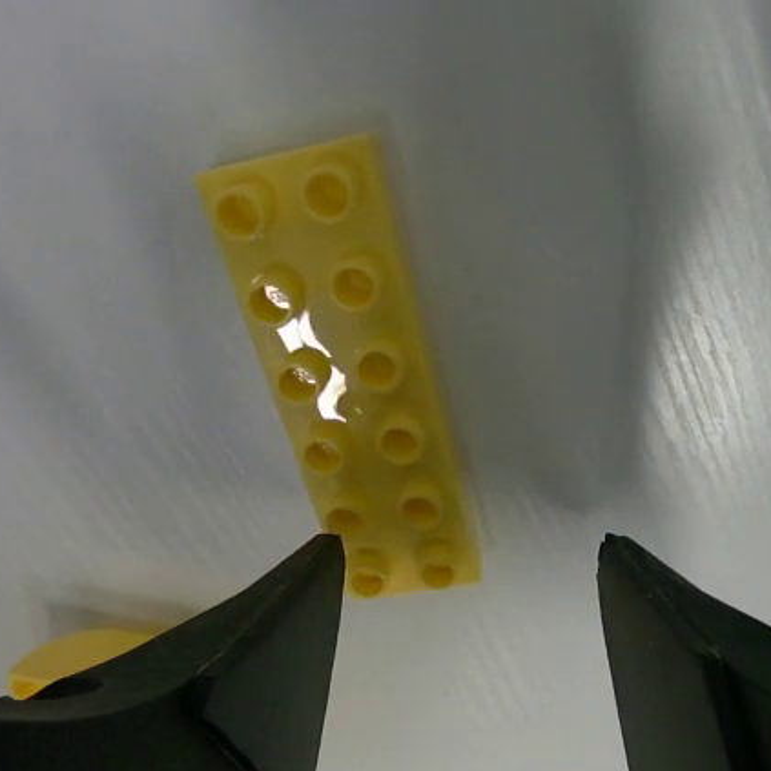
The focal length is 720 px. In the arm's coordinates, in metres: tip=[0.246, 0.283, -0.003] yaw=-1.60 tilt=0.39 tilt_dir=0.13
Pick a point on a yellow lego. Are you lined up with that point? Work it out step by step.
Yellow lego: at (305, 226)
Spot straight below the gripper: (470, 532)
Offset right in the picture ≈ -0.029 m
Offset up in the picture ≈ 0.064 m
Picture right, in the arm's axes = (cos(yaw), sin(yaw)) = (cos(-1.60), sin(-1.60)) = (-0.029, -1.000)
Picture up, in the arm's axes = (-sin(yaw), cos(yaw)) = (1.000, -0.029)
Move = offset right · picture right + offset up · picture up = -0.029 · (-0.029, -1.000) + 0.064 · (1.000, -0.029) = (0.065, 0.027) m
Target = tip + move = (0.246, 0.283) + (0.065, 0.027) = (0.311, 0.310) m
Length of the move = √(0.065² + 0.027²) = 0.070 m
Lined up (within 0.02 m)? 0.070 ≥ 0.02, so no
